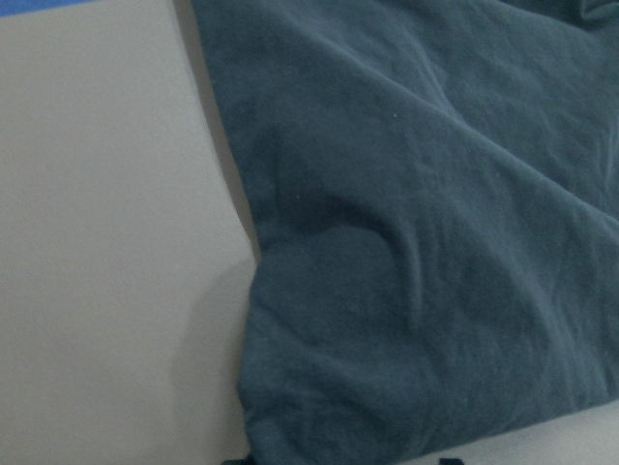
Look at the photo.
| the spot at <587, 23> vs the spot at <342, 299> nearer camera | the spot at <342, 299> |
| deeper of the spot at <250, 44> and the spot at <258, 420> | the spot at <250, 44> |
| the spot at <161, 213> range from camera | 181 mm |
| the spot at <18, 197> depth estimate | 170 mm |
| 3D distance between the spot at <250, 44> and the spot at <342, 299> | 125 mm |
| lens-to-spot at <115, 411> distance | 159 mm |
